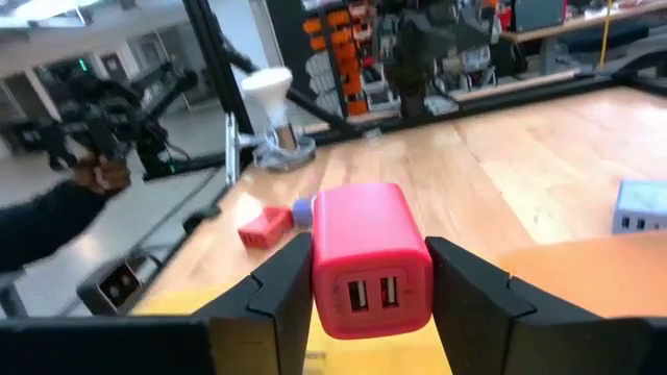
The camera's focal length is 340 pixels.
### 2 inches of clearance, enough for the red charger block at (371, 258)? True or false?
True.

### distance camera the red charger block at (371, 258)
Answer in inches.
3.3 inches.

